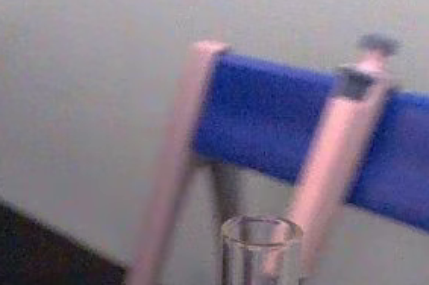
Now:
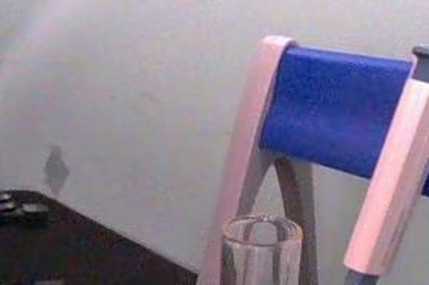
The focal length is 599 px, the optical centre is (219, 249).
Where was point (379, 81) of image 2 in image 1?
[305, 94]
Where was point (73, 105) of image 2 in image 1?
out of view
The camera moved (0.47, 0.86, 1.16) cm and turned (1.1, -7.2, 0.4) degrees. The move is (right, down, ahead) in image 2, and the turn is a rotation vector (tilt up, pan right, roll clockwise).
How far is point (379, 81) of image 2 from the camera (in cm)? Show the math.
In image 1: (305, 94)
Lens distortion: small
Without the rotation = (305, 94) rotated by (-1.1, 7.2, -0.4) degrees = (382, 101)
Shift in y = 101 - 81 = 20 px
Pixels from centre = 101 - 249 = -148 px
Depth = (focal length * move down - pixels from centre * move ahead) / shift = (599 * 0.86 - (-148) * 1.16) / 20 = (515.14 - (-171.68)) / 20 = 686.82 / 20 = 34.3 cm
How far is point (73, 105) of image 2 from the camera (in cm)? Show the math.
In image 1: out of view, so can't triangulate
Estimated depth ~ 78.0 cm
